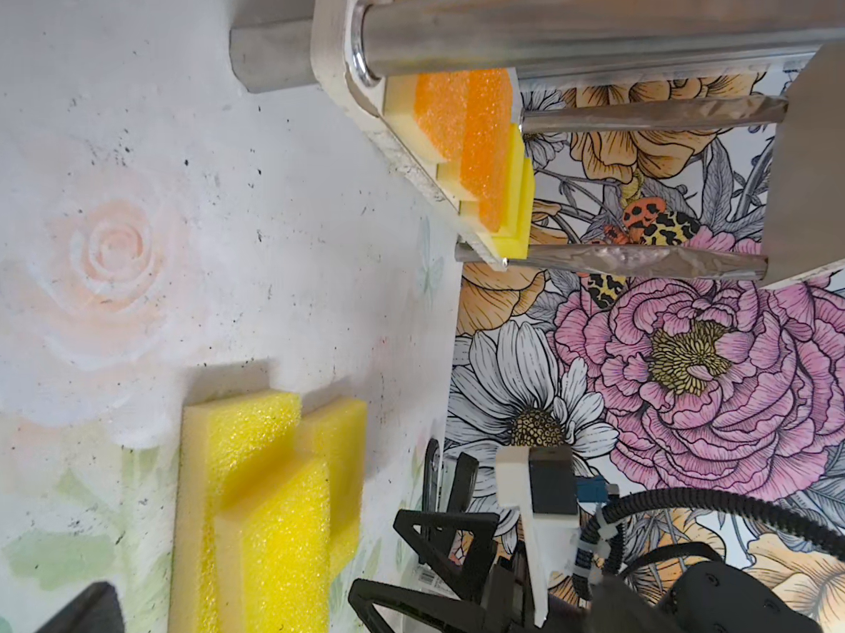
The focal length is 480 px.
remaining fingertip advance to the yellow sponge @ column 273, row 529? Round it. 4 inches.
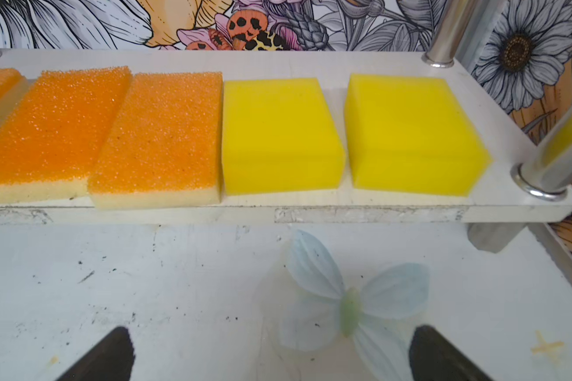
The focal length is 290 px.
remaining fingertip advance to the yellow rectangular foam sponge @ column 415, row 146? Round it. 4 inches.
